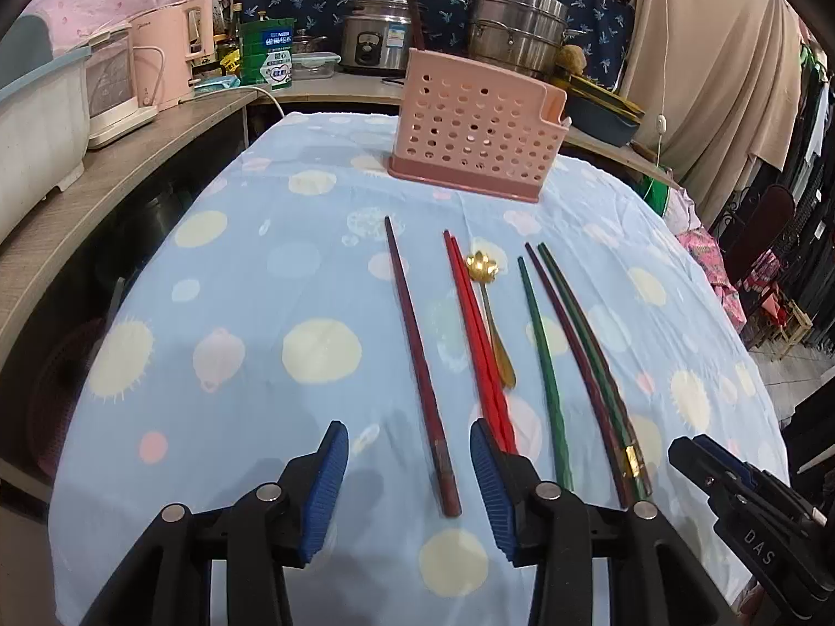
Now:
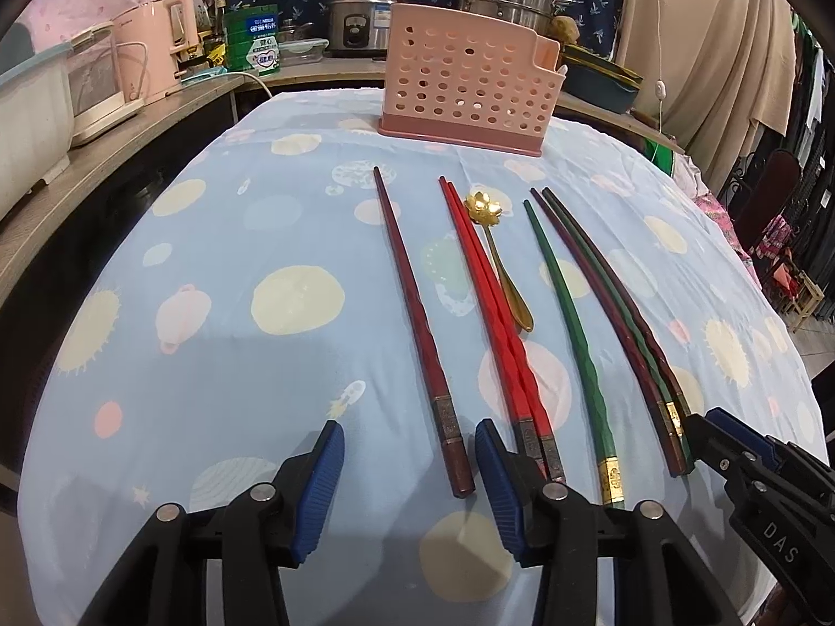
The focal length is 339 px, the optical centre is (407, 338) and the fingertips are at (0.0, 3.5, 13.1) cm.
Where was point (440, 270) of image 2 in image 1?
[442, 329]
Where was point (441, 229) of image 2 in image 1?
[444, 287]
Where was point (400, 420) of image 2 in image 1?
[408, 460]
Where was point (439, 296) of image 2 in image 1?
[440, 354]
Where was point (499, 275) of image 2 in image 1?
[490, 334]
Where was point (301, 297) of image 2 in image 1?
[325, 350]
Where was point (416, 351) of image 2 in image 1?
[420, 402]
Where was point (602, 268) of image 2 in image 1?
[582, 326]
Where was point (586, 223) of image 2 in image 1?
[573, 278]
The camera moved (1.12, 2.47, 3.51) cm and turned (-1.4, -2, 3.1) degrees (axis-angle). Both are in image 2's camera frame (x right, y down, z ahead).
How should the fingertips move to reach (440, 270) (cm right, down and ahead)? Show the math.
In image 1: (442, 329)
Lens distortion: small
Corrected for the turn = (442, 329) rotated by (1.4, 2, -3.1) degrees = (453, 318)
Disparity in y = 318 − 270 = 48 px
Pixels from centre = 318 − 338 = -20 px
Depth = (focal length × move down − pixels from centre × move ahead) ÷ disparity = (339 × 2.47 − (-20) × 3.51) ÷ 48 = (837.33 − (-70.2)) ÷ 48 = 907.53 ÷ 48 = 18.9 cm
Right of the camera = (x − centre x) × depth ÷ focal length = (440 − 407) × 18.9 ÷ 339 = 1.8 cm
Down from the camera = (y − centre y) × depth ÷ focal length = (270 − 338) × 18.9 ÷ 339 = -3.8 cm
From the fingertips = (right, down, depth) − fingertips = (1.8, -3.8, 18.9) − (0.0, 3.5, 13.1) = (1.8, -7.3, 5.8) cm
Between the fingers? no
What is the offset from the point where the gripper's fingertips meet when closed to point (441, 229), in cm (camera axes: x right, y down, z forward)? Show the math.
In image 1: (444, 287)
Lens distortion: too large to triangulate
Estimated depth ≈ 20.6 cm
Right of the camera ≈ 2.2 cm
Down from the camera ≈ -6.9 cm
From the fingertips = (right, down, depth) − fingertips = (2.2, -6.9, 20.6) − (0.0, 3.5, 13.1) = (2.2, -10.4, 7.5) cm
Between the fingers? no
